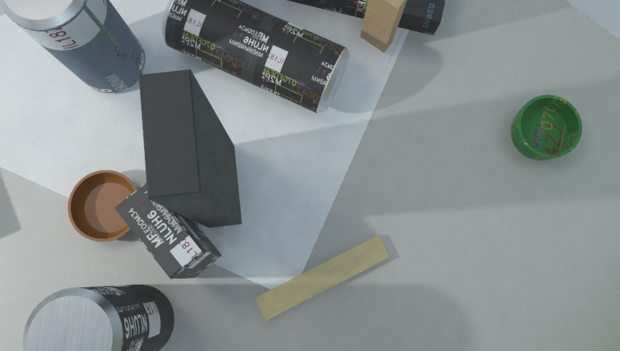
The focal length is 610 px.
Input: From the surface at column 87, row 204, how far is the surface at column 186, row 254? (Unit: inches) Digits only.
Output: 5.0
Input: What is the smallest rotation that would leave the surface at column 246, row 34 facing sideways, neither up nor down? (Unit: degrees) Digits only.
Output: 85
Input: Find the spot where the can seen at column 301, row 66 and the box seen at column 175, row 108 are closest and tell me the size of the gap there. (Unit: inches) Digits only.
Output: 1.8
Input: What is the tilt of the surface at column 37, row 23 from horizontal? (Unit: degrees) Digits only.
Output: 44
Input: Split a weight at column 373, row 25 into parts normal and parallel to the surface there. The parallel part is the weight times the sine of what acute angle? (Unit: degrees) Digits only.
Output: 90
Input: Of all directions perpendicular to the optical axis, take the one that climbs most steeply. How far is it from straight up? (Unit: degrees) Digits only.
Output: 81
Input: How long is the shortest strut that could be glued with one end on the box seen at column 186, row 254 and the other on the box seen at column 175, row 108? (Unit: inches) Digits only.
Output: 0.2
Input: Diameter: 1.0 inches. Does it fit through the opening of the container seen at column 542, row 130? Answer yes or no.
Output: yes
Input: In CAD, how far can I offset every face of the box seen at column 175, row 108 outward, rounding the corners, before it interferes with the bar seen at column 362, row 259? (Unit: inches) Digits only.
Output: 2.1
